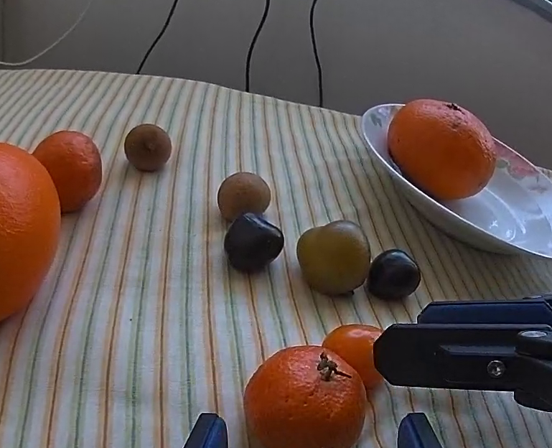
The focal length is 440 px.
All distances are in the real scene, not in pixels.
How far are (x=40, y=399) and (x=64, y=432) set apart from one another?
1.5 cm

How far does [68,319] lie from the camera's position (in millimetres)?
149

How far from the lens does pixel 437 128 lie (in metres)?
0.249

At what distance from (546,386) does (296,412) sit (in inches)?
2.64

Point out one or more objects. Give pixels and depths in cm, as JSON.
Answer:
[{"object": "white flowered plate", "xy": [537, 234], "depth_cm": 27.3}, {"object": "small kumquat", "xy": [354, 347], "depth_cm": 14.6}, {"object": "stemmed tangerine", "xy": [303, 403], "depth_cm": 11.3}]

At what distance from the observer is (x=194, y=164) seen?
0.251 meters

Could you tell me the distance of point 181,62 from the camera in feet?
1.558

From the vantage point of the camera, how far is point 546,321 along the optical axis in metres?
0.134

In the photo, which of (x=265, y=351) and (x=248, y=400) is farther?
(x=265, y=351)

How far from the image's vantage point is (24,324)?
5.62 inches

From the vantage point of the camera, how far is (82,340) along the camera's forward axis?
0.143 meters

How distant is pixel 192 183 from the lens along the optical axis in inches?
9.33

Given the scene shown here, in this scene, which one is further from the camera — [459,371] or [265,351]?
[265,351]

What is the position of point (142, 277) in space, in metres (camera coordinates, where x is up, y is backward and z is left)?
(-0.021, -0.177, 0.056)

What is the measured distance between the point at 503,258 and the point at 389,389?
0.155 metres

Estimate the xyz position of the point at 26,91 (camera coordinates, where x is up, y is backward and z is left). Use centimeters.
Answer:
(11.0, -29.0, 19.0)

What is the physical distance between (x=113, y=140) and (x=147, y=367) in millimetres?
163

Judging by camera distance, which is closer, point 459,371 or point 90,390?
point 459,371
